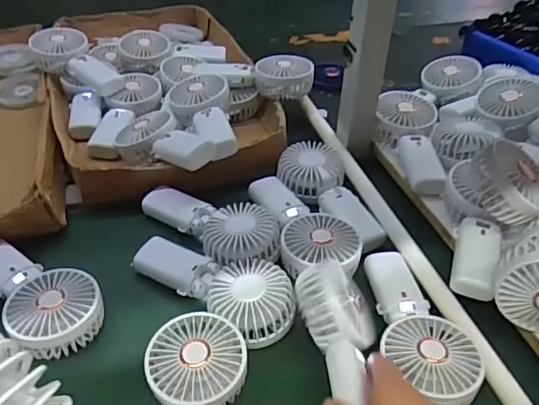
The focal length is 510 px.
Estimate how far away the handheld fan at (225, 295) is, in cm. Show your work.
Opposite edges: (153, 236), (290, 329)
Real size ≈ 17.5 cm
Size in pixels = √((290 - 153)² + (329 - 236)²) = 166 px
Distance = focal length · real size / size in pixels = 510 · 17.5 / 166 = 53.8 cm
